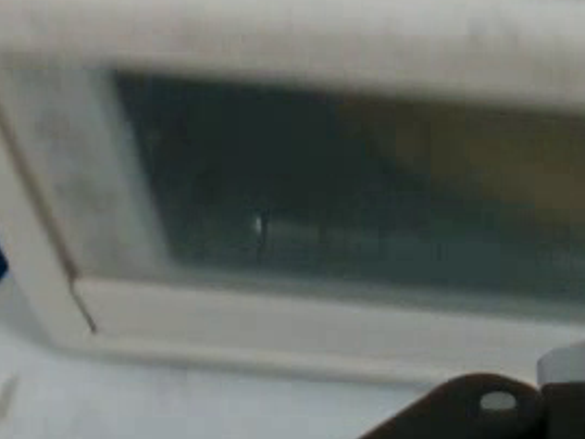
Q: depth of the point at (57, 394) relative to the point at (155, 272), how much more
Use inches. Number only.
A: 3.0
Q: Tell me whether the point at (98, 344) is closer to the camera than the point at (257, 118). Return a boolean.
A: false
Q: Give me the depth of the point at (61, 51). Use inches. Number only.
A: 10.8
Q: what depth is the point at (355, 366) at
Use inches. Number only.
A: 20.7
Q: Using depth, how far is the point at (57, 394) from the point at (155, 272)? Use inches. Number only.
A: 4.1
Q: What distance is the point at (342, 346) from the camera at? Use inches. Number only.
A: 20.4
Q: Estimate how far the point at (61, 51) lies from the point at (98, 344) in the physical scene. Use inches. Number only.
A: 10.9
